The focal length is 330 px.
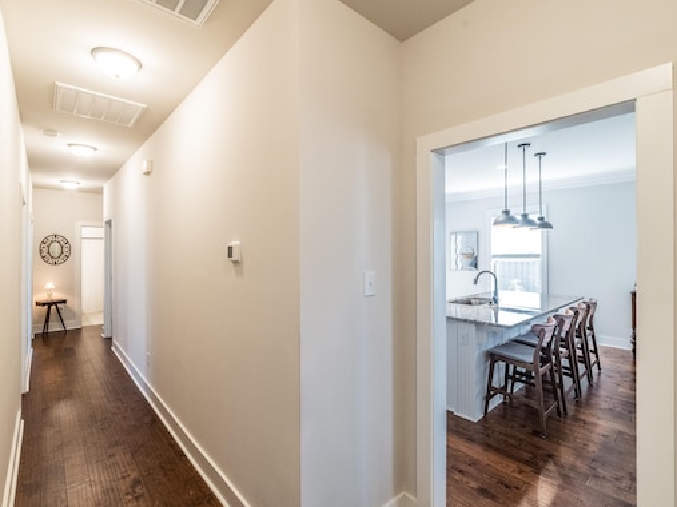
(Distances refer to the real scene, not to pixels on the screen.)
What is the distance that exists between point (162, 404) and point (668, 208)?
3666 millimetres

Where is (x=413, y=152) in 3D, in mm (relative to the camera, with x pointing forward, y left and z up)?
(1874, -429, 582)

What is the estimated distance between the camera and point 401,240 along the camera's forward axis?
1.92 metres

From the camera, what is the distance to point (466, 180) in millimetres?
5925

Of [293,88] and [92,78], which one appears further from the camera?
[92,78]

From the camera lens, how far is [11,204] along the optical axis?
2.29 meters

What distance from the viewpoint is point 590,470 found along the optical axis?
2.32m

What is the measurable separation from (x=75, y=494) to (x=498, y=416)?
3.29 m

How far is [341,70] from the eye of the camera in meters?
1.60

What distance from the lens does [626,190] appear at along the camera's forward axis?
16.9 feet

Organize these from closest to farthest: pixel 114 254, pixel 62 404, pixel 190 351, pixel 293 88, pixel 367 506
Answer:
pixel 293 88 → pixel 367 506 → pixel 190 351 → pixel 62 404 → pixel 114 254

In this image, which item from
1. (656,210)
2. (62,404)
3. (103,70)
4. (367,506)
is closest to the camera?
(656,210)

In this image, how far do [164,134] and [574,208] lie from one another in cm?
630

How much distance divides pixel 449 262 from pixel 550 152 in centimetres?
366

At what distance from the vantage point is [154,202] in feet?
10.7

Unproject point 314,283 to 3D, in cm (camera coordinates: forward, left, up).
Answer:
(149, 11, -13)

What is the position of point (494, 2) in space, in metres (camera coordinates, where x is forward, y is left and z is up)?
(1.53, -0.74, 1.19)

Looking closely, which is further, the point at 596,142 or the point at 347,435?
the point at 596,142

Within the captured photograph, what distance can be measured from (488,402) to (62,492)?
130 inches

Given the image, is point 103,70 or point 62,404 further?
point 62,404

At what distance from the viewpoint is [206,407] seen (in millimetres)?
2274

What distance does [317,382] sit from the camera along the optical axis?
4.95ft

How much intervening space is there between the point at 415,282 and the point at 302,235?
30.0 inches
